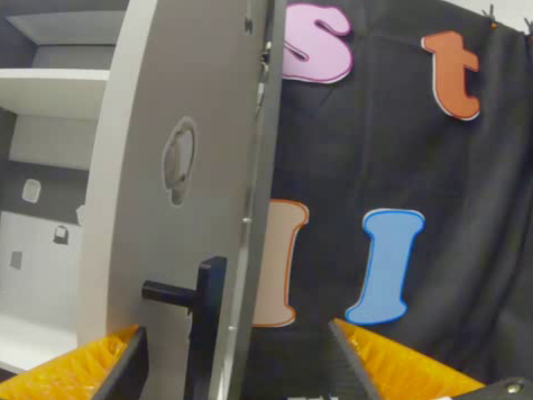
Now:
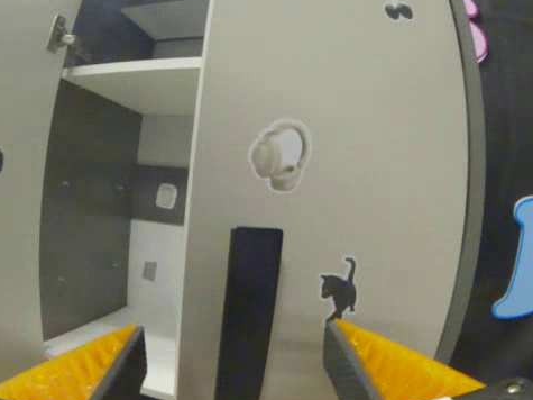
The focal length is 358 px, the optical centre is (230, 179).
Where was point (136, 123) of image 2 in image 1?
[10, 122]
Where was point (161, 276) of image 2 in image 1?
[26, 266]
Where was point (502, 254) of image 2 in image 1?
[351, 263]
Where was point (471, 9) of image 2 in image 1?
[344, 27]
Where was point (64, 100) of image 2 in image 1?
out of view
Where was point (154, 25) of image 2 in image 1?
[34, 33]
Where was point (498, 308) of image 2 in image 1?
[352, 314]
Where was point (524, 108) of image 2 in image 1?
[384, 124]
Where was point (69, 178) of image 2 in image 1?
out of view
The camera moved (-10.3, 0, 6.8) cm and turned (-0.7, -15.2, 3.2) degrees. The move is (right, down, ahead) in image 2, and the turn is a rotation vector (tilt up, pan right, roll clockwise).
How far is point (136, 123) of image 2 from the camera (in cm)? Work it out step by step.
In image 1: (10, 122)
Lens distortion: too large to triangulate
Depth by eye ~ 65.9 cm
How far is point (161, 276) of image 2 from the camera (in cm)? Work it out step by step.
In image 1: (26, 266)
Lens distortion: too large to triangulate
Depth by eye ~ 69.5 cm
